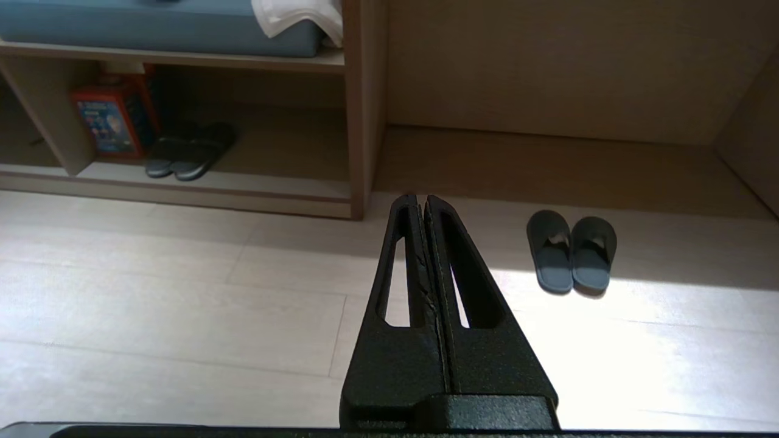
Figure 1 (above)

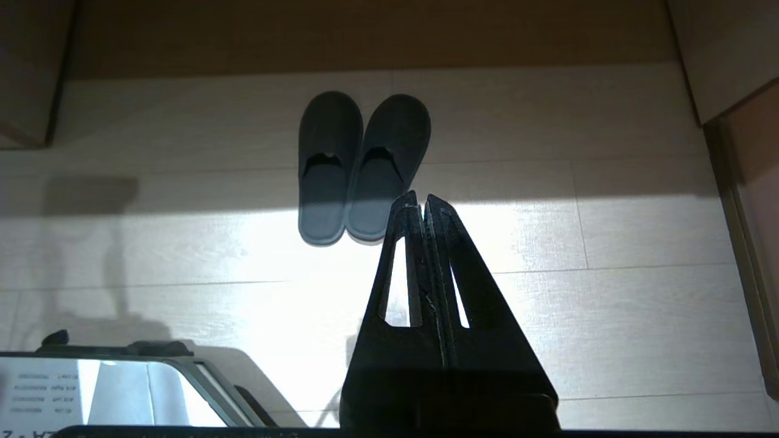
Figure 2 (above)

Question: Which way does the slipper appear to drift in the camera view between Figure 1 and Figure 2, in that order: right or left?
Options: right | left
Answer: left

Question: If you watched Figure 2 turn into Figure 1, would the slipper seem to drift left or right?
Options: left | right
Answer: right

